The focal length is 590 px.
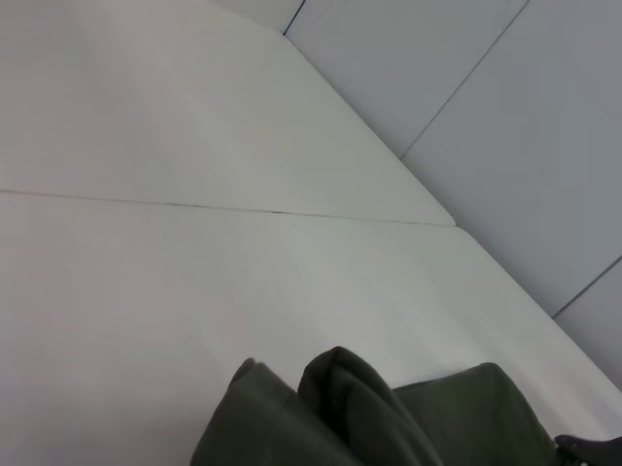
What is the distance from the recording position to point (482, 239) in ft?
3.420

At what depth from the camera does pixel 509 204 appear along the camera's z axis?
1.019 metres

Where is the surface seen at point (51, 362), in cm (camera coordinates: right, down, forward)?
(-14.4, 7.1, 33.9)

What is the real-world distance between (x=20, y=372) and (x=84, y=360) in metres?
0.037

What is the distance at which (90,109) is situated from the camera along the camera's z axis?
0.581m

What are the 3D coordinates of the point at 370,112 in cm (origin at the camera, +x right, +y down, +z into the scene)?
(13.2, -25.1, 118.7)

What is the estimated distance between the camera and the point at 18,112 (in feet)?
1.661

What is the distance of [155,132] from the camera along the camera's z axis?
622 mm

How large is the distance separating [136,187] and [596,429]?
23.74 inches

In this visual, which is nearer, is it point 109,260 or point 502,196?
point 109,260

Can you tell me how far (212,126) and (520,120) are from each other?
0.561 meters

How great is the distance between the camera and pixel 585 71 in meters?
0.946

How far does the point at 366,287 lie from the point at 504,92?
1.851ft

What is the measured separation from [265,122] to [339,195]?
0.154m

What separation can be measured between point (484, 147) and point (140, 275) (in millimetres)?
772

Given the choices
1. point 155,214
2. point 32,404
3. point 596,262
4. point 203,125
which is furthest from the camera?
point 596,262

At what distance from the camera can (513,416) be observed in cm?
56.2

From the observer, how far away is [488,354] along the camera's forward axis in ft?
2.280

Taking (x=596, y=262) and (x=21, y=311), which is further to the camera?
(x=596, y=262)

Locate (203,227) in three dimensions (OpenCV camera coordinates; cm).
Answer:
(-9.2, -0.9, 53.9)

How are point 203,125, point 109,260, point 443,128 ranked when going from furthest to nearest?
point 443,128 → point 203,125 → point 109,260

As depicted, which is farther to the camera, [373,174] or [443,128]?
[443,128]

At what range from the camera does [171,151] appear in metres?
0.613
